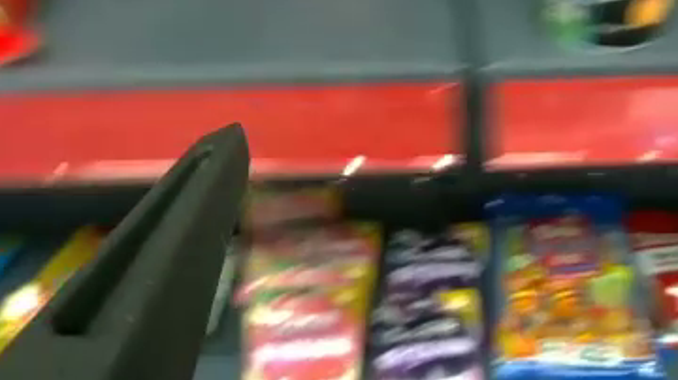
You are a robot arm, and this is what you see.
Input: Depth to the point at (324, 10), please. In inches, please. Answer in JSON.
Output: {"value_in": 13.4}
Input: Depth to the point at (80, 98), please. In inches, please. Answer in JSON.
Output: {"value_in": 12.4}
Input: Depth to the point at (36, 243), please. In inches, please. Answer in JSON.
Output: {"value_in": 33.6}
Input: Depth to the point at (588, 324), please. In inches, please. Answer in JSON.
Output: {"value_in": 23.2}
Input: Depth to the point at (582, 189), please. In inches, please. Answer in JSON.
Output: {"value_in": 28.0}
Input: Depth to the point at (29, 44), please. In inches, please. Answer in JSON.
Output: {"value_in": 13.2}
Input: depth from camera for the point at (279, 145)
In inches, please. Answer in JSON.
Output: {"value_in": 11.8}
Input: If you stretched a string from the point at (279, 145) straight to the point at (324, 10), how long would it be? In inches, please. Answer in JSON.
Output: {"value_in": 3.5}
